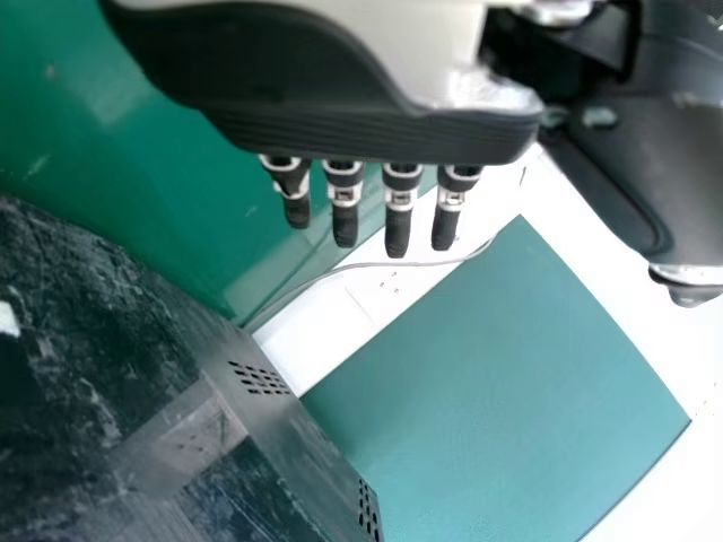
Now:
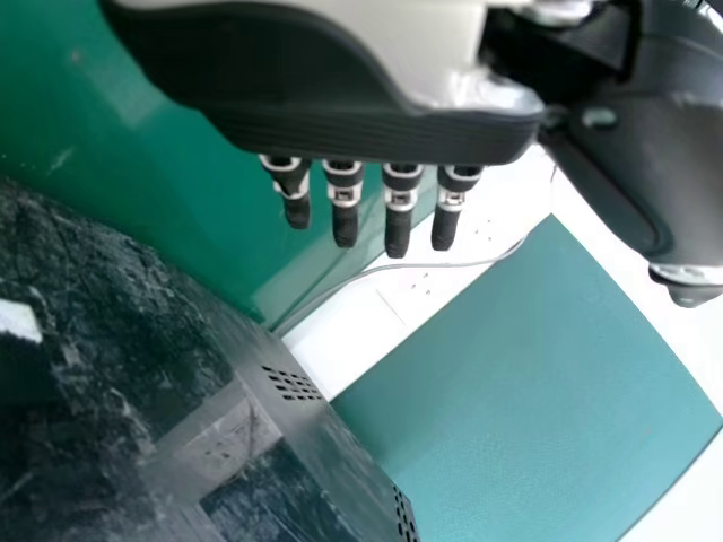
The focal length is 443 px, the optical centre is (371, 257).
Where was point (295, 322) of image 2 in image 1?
[265, 318]
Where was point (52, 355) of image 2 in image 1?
[29, 348]
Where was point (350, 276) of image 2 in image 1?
[320, 273]
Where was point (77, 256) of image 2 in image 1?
[51, 257]
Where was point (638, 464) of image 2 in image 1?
[604, 461]
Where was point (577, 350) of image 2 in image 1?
[544, 349]
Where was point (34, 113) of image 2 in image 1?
[12, 123]
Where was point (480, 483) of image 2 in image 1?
[447, 478]
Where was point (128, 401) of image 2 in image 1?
[96, 390]
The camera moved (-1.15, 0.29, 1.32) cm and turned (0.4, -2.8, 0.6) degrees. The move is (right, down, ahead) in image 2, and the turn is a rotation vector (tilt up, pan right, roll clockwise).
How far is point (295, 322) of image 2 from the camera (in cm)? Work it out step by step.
In image 1: (265, 318)
Lens distortion: small
Corrected for the turn = (265, 318) rotated by (-0.4, 2.8, -0.6) degrees = (288, 321)
Shift in x = 288 - 295 = -7 px, too small to triangulate
Estimated depth ≈ 58.6 cm
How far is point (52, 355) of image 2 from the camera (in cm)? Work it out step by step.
In image 1: (29, 348)
Lens distortion: too large to triangulate
Estimated depth ≈ 9.9 cm
